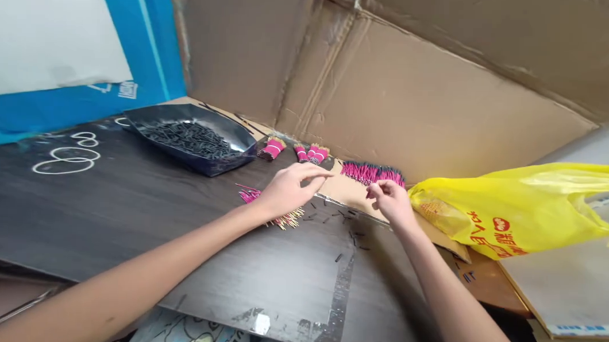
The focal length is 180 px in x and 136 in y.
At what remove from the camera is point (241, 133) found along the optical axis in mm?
439

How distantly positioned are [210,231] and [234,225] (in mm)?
27

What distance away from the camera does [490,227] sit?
30.1 centimetres

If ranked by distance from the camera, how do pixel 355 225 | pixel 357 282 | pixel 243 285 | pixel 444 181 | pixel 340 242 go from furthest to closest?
pixel 444 181 → pixel 355 225 → pixel 340 242 → pixel 357 282 → pixel 243 285

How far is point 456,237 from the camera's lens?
396 mm

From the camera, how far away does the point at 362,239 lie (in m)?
0.335

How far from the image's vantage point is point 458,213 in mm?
391

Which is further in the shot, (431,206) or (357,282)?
(431,206)

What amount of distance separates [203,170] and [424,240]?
1.320 ft

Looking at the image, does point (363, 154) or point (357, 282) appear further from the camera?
point (363, 154)

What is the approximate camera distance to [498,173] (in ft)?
0.979

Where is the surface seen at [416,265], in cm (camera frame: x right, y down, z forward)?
(16.8, 18.9, 23.9)

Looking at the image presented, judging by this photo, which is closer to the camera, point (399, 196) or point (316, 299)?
point (316, 299)

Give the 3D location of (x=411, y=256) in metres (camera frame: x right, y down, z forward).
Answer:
(0.165, 0.175, 0.246)

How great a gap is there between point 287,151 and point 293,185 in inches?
11.86

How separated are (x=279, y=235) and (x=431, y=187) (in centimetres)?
42.9

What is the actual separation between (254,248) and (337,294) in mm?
152

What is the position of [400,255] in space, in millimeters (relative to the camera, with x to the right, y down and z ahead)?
(186, 219, 315)

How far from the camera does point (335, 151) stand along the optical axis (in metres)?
0.563

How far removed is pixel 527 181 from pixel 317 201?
14.39 inches

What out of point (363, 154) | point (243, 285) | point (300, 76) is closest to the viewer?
point (243, 285)

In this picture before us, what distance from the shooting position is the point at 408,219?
260 mm

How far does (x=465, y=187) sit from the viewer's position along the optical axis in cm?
36.1
